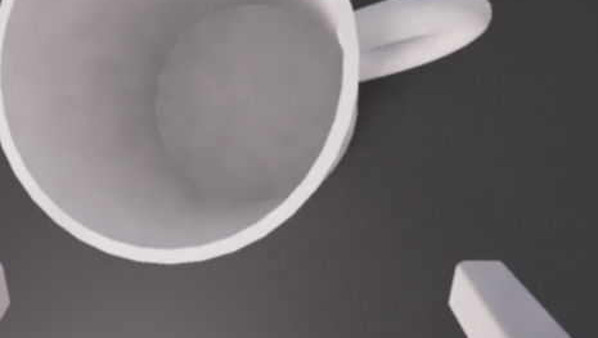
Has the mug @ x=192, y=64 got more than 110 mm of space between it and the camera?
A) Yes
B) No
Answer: A) Yes
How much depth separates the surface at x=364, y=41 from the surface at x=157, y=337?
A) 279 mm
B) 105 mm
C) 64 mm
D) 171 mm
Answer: B) 105 mm
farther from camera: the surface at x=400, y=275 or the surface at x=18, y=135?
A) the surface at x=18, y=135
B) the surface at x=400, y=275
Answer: B) the surface at x=400, y=275
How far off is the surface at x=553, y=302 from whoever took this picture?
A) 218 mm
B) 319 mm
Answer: A) 218 mm
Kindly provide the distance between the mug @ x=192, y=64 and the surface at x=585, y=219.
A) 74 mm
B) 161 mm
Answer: B) 161 mm
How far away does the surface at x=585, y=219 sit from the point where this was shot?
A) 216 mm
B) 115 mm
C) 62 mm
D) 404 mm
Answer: A) 216 mm
